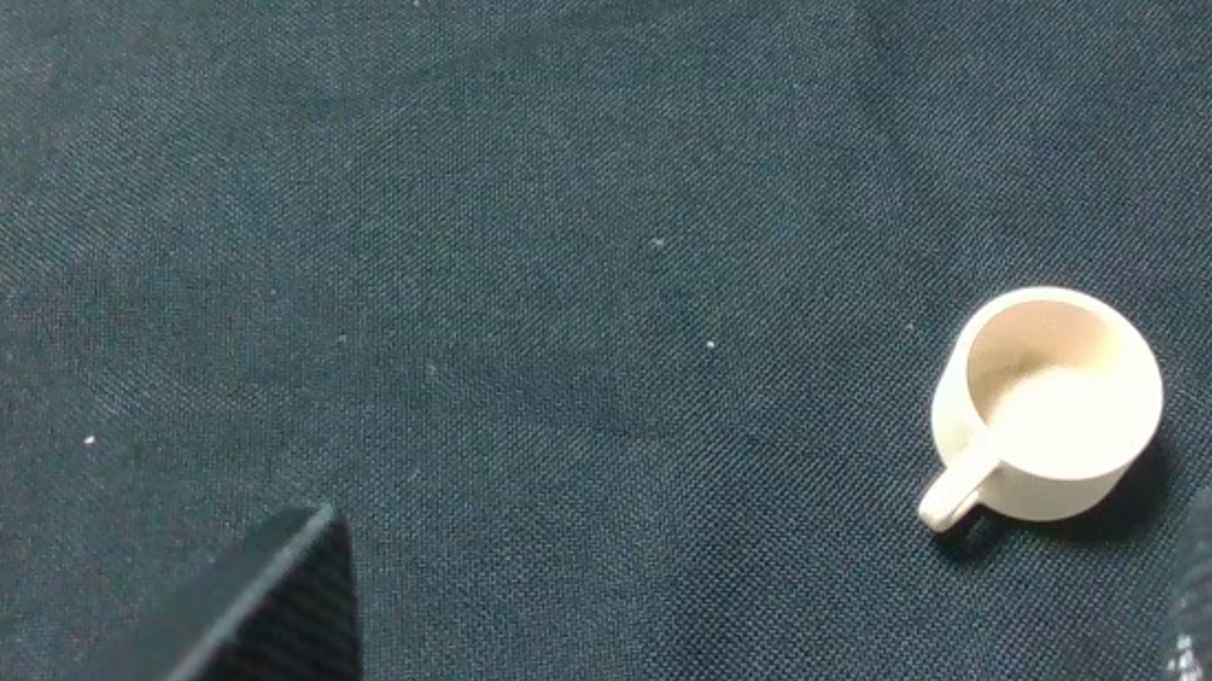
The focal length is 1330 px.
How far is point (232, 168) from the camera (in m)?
0.408
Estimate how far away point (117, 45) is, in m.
0.430
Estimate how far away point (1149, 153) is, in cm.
42.7
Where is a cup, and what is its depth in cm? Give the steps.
Position in the image: (1045, 411)
Edges: (1032, 518), (1061, 290)
Span in pixels = √((1061 − 1032)² + (518 − 290)²) = 230 px
True span ≈ 6.0 cm
Distance = focal length × true span ÷ span in pixels = 1330 × 6.0 ÷ 230 = 34.7 cm
